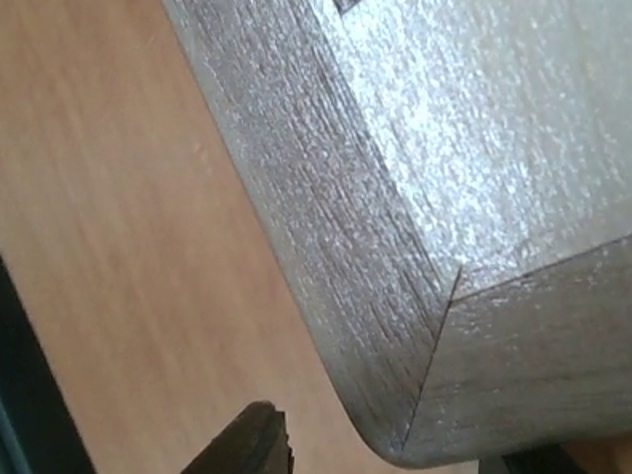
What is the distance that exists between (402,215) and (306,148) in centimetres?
1.5

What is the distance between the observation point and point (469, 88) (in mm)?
60

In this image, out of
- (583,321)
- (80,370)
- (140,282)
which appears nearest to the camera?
(583,321)

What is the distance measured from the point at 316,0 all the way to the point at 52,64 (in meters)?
0.103

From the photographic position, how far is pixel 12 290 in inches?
8.45

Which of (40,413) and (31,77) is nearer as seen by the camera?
(31,77)

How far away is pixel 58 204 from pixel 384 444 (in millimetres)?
117

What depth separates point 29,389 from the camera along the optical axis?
0.217 metres

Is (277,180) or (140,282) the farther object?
(140,282)

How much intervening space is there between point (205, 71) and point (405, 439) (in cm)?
5.3

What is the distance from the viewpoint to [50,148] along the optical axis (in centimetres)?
16.0

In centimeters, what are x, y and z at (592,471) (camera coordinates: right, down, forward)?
(4.1, 3.5, 9.1)

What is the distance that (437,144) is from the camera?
64mm

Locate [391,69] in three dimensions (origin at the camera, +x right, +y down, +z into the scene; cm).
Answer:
(0.8, -1.8, 6.6)

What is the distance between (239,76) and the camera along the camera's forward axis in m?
0.080

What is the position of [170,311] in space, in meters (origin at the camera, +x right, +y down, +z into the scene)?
(-0.032, 0.016, 0.144)

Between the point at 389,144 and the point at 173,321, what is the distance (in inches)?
3.56

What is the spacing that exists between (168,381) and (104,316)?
0.025 m

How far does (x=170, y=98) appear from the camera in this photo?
0.127 metres

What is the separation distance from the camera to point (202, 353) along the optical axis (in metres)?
0.140

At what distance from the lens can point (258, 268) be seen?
4.83 inches

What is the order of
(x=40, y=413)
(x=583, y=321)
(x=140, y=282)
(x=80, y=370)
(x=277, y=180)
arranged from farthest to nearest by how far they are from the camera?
(x=40, y=413)
(x=80, y=370)
(x=140, y=282)
(x=277, y=180)
(x=583, y=321)

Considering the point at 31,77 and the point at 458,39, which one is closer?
the point at 458,39
